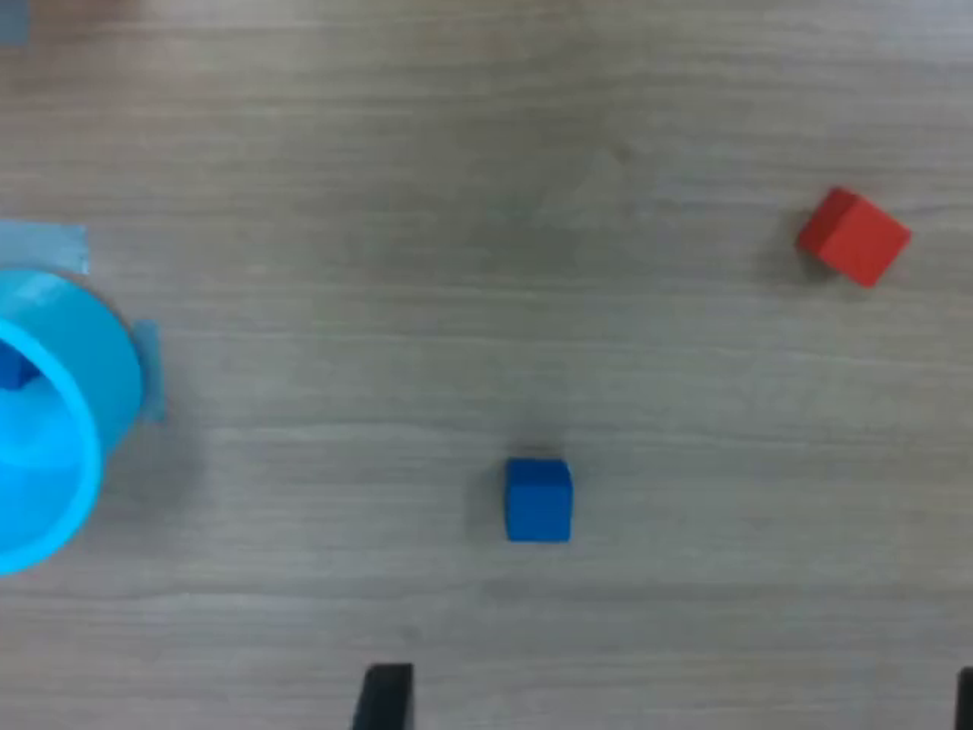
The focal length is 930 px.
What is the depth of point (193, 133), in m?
0.343
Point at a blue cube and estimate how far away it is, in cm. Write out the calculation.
Pixel: (538, 482)
Edges: (538, 460), (538, 542)
Size in the image = 542 - 460 = 82 px
True size: about 3.4 cm
Depth = focal length * true size / size in the image = 930 * 3.4 / 82 = 38.6 cm
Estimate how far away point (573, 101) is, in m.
0.343
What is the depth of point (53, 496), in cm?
34.2
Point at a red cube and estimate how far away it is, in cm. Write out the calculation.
Pixel: (849, 234)
Edges: (816, 211), (890, 262)
Size in the image = sqrt((890 - 816)^2 + (262 - 211)^2) = 90 px
True size: about 3.3 cm
Depth = focal length * true size / size in the image = 930 * 3.3 / 90 = 34.1 cm
